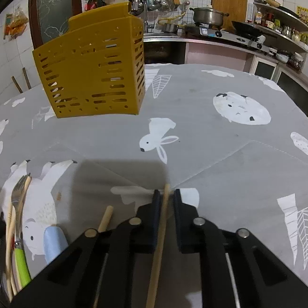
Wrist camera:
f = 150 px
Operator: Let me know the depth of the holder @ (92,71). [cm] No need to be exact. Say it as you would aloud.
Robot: Fifteen centimetres.
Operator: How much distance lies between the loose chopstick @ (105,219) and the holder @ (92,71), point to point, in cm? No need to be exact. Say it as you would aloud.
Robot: Sixteen centimetres.
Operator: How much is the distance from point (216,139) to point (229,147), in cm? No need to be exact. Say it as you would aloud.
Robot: Two centimetres.
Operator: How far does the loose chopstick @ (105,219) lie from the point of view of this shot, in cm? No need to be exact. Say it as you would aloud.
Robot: Eleven centimetres.
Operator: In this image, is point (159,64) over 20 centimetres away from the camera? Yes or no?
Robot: Yes.
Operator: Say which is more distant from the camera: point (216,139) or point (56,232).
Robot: Point (216,139).
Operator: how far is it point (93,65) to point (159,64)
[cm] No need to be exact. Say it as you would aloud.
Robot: Twenty-one centimetres.
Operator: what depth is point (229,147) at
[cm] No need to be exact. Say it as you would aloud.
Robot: Fifteen centimetres.
